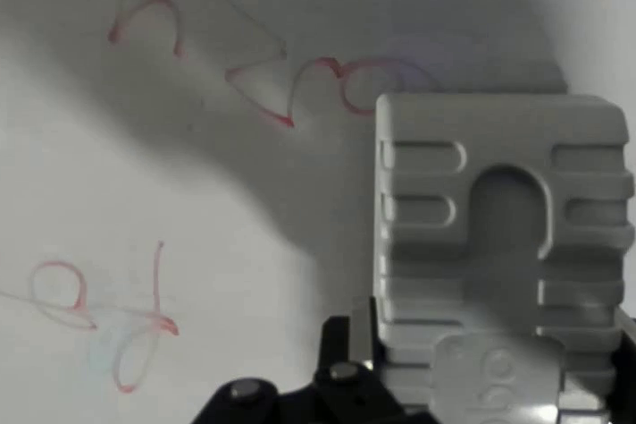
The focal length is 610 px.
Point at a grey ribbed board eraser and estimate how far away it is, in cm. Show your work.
Pixel: (505, 182)
Endpoints: (374, 282), (623, 282)
Size in pixels = 623 - 374 = 249 px
Actual size ~ 5.7 cm
Distance = focal length * actual size / size in pixels = 610 * 5.7 / 249 = 14.0 cm
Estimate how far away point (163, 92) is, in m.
0.18
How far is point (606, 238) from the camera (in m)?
0.14
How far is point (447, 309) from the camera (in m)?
0.14
